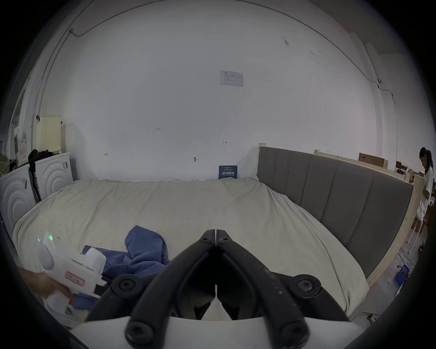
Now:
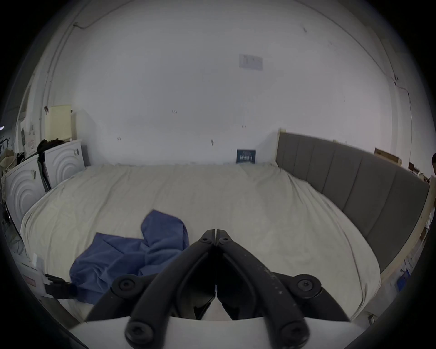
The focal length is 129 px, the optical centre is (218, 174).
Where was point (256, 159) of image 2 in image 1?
[238, 174]
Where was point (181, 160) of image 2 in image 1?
[165, 176]
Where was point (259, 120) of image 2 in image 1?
[240, 136]
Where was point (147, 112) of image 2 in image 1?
[133, 129]
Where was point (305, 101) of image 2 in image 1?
[285, 115]
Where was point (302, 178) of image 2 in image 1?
[280, 191]
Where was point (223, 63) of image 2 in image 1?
[206, 81]
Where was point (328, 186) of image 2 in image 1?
[305, 198]
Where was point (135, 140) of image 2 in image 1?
[121, 156]
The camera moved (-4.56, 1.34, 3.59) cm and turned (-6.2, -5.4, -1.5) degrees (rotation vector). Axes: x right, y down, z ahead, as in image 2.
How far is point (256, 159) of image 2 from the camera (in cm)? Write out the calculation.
In image 1: (238, 174)
Lens distortion: small
With the camera's turn undone = (238, 174) rotated by (6.2, 5.4, 1.5) degrees = (251, 161)
Disparity in x = 251 − 256 = -5 px, too small to triangulate
Estimated depth ≈ 117.1 cm
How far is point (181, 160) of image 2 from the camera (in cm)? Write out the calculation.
In image 1: (165, 176)
Lens distortion: small
With the camera's turn undone = (165, 176) rotated by (6.2, 5.4, 1.5) degrees = (179, 161)
Disparity in x = 179 − 181 = -2 px, too small to triangulate
Estimated depth ≈ 114.7 cm
